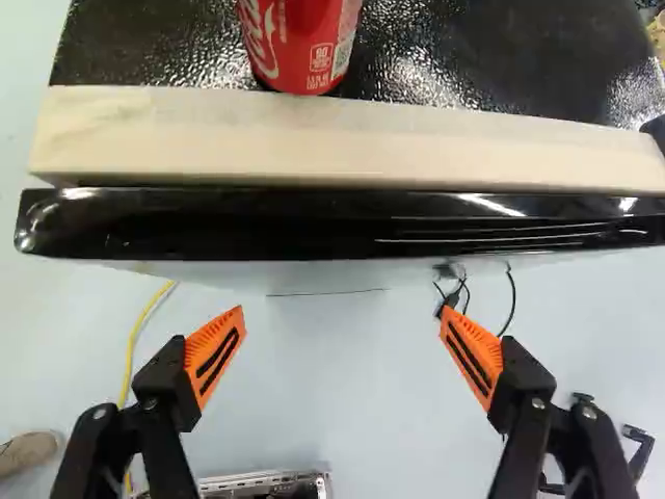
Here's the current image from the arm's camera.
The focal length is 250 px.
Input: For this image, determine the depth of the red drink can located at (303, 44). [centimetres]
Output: About 11.9 cm from the camera.
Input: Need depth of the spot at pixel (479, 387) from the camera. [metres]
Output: Somewhere near 0.131 m.
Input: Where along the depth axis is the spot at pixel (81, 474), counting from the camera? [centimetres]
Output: I'd estimate 7.8 cm.
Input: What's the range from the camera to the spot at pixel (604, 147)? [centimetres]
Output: Roughly 18.2 cm.
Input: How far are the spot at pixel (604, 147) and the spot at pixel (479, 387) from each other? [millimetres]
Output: My estimate is 204 mm.
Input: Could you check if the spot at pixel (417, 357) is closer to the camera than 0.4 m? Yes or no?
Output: No.
